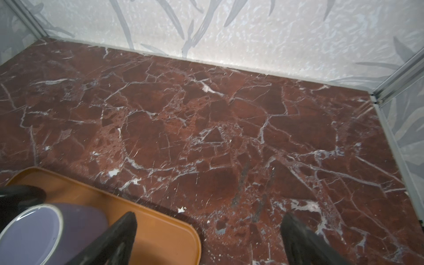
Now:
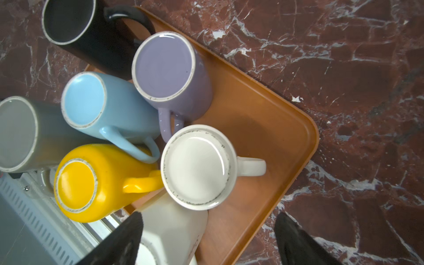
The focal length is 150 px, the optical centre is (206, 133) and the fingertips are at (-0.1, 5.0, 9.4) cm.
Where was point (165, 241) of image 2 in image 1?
out of view
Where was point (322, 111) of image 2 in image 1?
[201, 214]
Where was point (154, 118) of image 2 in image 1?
out of view
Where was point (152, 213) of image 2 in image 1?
out of view
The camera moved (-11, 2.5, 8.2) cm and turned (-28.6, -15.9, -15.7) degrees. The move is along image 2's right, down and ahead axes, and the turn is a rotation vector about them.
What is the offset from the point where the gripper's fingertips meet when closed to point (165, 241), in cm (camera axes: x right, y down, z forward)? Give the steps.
In image 1: out of view, so can't triangulate
Depth ≈ 12.8 cm
Right of the camera ≈ -3.5 cm
Down from the camera ≈ 8.7 cm
From the fingertips = (right, down, depth) - fingertips = (-3.5, 8.7, 12.8) - (-0.1, 5.0, 9.4) = (-3.4, 3.7, 3.4) cm
Between the fingers? no
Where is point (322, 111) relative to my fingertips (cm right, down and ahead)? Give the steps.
In image 1: (201, 214)
Lens distortion: small
Without the rotation = (201, 214) rotated by (28.6, 15.9, 15.7) degrees = (232, 135)
Shift in x = 232 - 322 = -90 px
Pixels from centre = 232 - 206 = 26 px
Depth = (focal length * move right - pixels from centre * move ahead) / shift = (150 * (-11) - 26 * 8.2) / (-90) = (-1650 - 213.2) / (-90) = -1863.2 / (-90) = 20.7 cm
Right of the camera ≈ 16.1 cm
Down from the camera ≈ -2.8 cm
From the fingertips = (right, down, depth) - fingertips = (16.1, -2.8, 20.7) - (-0.1, 5.0, 9.4) = (16.2, -7.8, 11.3) cm
Between the fingers? no
